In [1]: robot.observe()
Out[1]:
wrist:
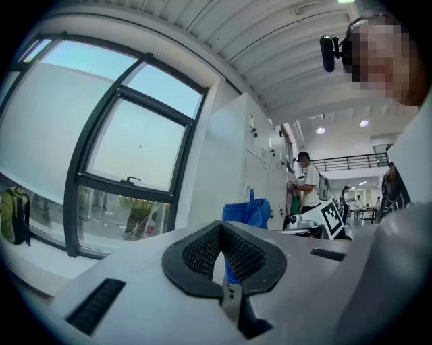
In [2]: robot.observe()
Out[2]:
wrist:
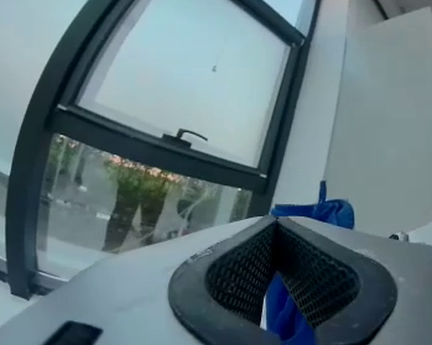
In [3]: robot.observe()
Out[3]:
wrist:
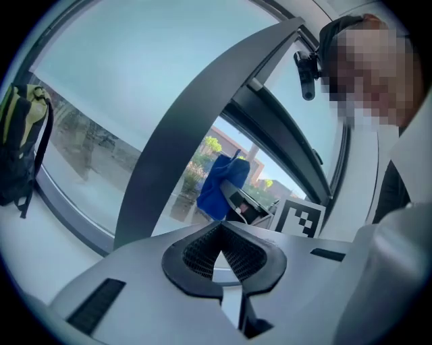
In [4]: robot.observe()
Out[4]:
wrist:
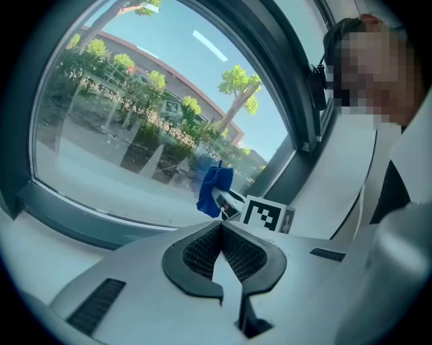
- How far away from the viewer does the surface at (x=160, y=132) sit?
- That's 240 mm.
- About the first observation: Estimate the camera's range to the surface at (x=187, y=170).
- The surface at (x=187, y=170) sits about 956 mm away.
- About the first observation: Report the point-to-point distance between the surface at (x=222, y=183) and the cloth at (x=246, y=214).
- Approximately 397 mm.
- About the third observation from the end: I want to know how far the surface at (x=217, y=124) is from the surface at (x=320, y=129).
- The distance is about 451 mm.
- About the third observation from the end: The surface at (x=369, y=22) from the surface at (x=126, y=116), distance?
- Just about 1489 mm.
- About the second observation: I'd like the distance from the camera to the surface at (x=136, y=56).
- Around 641 mm.
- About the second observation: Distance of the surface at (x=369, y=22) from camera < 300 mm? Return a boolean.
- false
